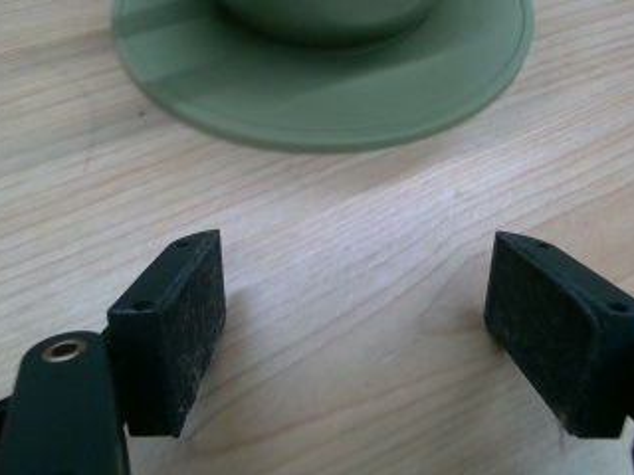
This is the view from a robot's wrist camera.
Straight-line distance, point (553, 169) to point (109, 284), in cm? about 12.9 cm
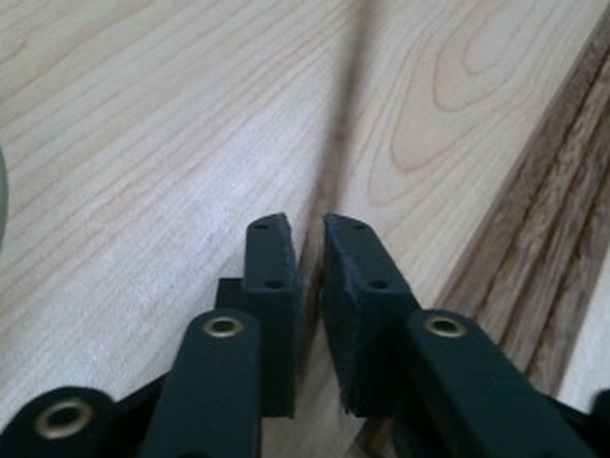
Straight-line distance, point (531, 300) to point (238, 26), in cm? about 12.6 cm
